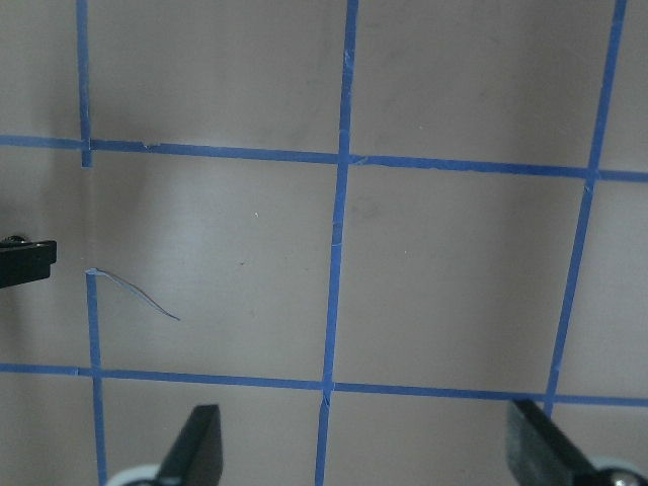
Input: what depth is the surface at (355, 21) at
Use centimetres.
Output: 42.3
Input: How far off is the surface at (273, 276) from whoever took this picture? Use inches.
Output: 18.8
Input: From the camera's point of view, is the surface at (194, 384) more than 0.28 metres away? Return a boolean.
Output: True
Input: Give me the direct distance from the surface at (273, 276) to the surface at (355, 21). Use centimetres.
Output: 25.2
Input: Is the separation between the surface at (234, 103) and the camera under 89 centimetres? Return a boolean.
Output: True
